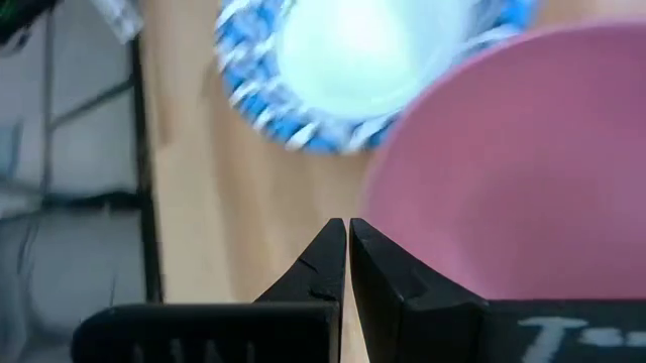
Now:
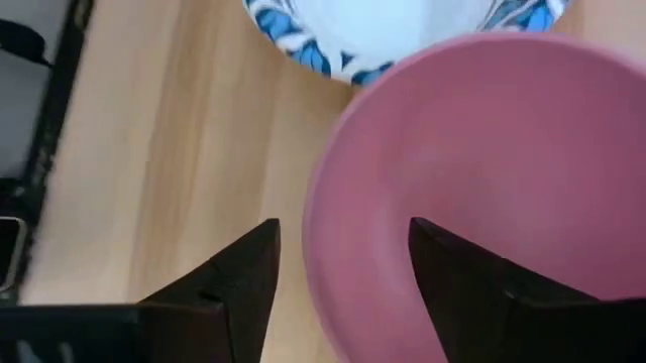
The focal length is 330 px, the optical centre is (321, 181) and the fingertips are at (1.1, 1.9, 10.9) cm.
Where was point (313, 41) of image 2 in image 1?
[321, 126]
